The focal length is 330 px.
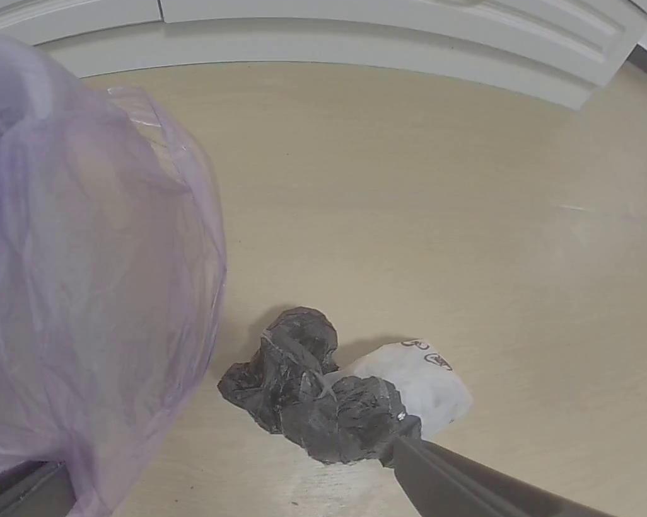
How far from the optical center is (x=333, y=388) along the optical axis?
0.22 meters

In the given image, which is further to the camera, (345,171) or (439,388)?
(345,171)

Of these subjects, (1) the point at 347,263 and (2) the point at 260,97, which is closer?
(1) the point at 347,263

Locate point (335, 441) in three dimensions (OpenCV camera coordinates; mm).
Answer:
(13, 121, 202)

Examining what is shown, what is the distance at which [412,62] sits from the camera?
512 mm

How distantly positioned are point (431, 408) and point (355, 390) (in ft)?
0.19

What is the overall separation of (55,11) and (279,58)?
0.34 metres

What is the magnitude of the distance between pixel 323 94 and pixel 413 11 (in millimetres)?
184

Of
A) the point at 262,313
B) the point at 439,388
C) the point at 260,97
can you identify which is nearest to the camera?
the point at 439,388

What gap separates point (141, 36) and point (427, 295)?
0.52 meters

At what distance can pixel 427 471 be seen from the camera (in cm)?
7.6

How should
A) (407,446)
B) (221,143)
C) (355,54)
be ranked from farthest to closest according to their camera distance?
(355,54)
(221,143)
(407,446)

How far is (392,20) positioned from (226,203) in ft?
1.21

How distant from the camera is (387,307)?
1.094ft

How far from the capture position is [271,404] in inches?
8.80

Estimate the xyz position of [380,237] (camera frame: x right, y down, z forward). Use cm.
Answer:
(6.3, -2.3, 36.7)

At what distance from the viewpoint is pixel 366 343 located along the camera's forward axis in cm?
31.3

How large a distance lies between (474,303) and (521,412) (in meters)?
0.13

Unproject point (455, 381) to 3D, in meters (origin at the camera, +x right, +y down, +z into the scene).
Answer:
(0.102, 0.089, 0.237)

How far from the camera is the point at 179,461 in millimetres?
232

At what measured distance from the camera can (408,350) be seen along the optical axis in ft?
0.87

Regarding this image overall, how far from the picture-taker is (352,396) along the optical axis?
21.1 cm

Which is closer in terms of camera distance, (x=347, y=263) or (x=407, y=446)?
(x=407, y=446)
